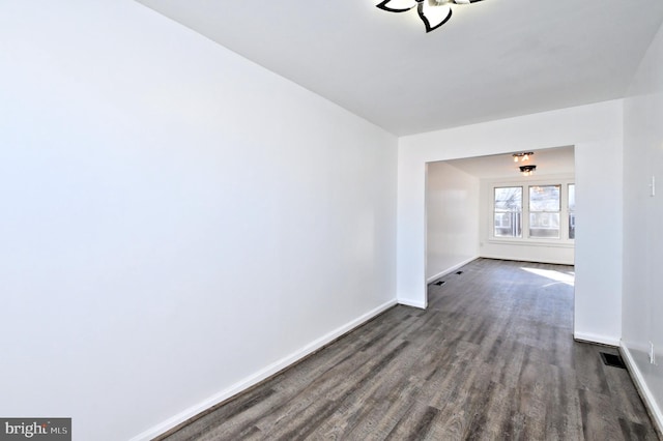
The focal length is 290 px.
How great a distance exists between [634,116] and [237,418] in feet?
12.8

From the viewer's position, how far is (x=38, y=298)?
132 centimetres

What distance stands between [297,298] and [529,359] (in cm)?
224

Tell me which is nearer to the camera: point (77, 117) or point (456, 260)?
point (77, 117)

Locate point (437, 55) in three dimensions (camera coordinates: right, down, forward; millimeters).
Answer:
(768, -1195, 2090)

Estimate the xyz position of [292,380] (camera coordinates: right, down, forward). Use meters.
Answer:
(-0.32, 1.30, 2.35)

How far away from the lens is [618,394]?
7.09 feet

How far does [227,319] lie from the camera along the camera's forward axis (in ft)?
6.80

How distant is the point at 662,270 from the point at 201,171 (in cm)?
295

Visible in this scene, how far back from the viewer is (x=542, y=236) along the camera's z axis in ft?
26.4

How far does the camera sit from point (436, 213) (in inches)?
242

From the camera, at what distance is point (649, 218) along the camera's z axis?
206 cm

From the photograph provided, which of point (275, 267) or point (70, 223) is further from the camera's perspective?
point (275, 267)

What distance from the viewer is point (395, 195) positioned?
167 inches

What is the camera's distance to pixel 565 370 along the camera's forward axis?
8.26ft

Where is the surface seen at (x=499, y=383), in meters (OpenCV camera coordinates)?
(1.35, 1.30, 2.31)

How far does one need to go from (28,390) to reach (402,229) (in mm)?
3896

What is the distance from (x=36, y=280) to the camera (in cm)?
132

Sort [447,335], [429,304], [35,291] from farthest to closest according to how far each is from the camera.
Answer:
[429,304] → [447,335] → [35,291]

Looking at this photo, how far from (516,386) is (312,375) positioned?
1.62 m

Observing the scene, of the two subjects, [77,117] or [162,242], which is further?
[162,242]

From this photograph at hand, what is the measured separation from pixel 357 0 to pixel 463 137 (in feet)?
8.90

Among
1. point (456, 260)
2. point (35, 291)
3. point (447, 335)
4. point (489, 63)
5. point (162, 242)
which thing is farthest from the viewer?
point (456, 260)
